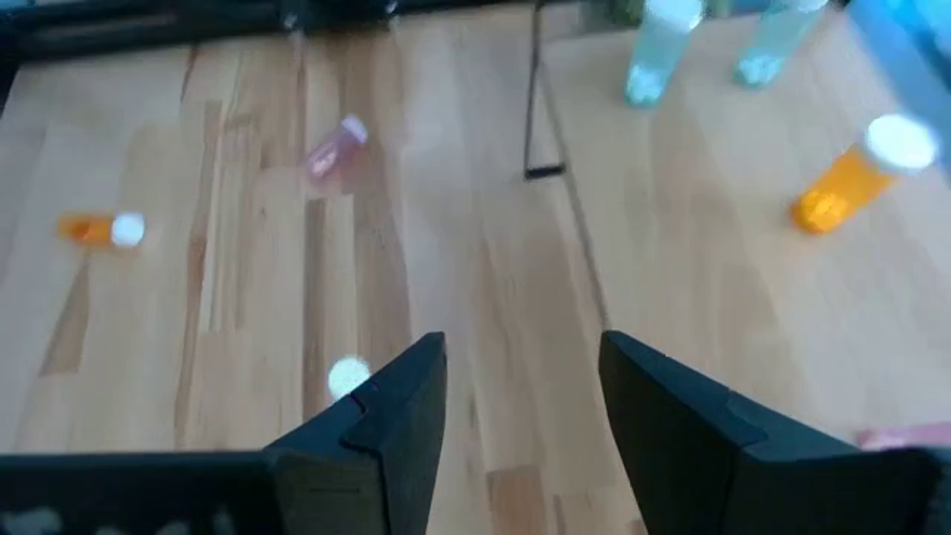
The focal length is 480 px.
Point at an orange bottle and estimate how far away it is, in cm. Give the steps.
Location: (94, 229)
Opposite edges: (58, 230), (143, 230)
Apparent span = 143 − 58 = 85 px
Actual span ≈ 7.3 cm
Distance from the camera = focal length × actual span / apparent span = 480 × 7.3 / 85 = 41.2 cm
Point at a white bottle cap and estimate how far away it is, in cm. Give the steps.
Location: (899, 141)
Opposite edges: (875, 118), (923, 167)
Apparent span = √((923 − 875)² + (167 − 118)²) = 69 px
Actual span ≈ 2.6 cm
Distance from the camera = focal length × actual span / apparent span = 480 × 2.6 / 69 = 18.1 cm
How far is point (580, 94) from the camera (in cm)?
28.6
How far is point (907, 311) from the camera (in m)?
0.23
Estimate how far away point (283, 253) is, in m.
0.42
